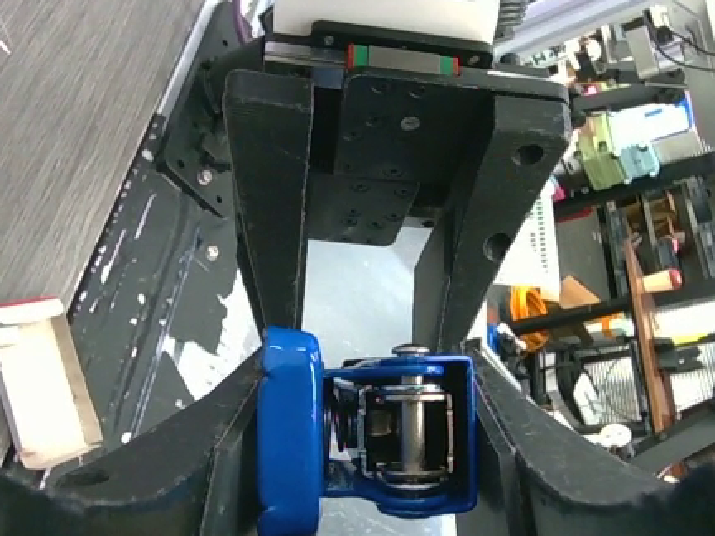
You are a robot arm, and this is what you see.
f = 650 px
Question: More than 8.8 cm between the camera and the point at (414, 157)? (yes/no)
Answer: Yes

Question: Is the point at (10, 424) out past 20 cm from the camera? (yes/no)
Answer: Yes

Question: camera to the point at (480, 257) distance pls
Tell me briefly.
Answer: Somewhere near 19.7 cm.

Question: 10 cm — is the point at (467, 222) closer than that to the camera? (yes/no)
Answer: No

Question: What depth would a depth sensor at the camera report for the point at (169, 224)? Tell me briefly.
Answer: It's roughly 44.3 cm from the lens.

Question: Estimate the camera's range to the point at (14, 516). Tell me briefly.
Answer: Depth: 4.1 cm.

